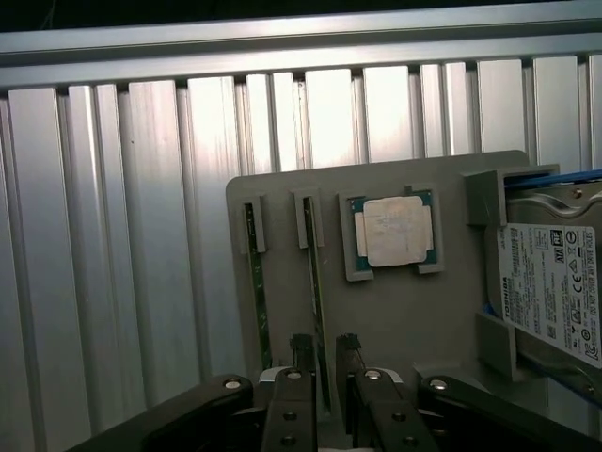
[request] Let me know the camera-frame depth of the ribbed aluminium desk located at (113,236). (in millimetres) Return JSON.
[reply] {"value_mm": 253}
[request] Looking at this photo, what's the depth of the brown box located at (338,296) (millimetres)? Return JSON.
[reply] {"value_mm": null}
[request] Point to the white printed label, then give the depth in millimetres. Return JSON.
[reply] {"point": [555, 291], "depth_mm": 181}
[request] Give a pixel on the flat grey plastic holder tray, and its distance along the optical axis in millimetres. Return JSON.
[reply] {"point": [395, 319], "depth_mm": 251}
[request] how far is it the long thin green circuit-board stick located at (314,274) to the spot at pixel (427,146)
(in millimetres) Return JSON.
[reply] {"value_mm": 120}
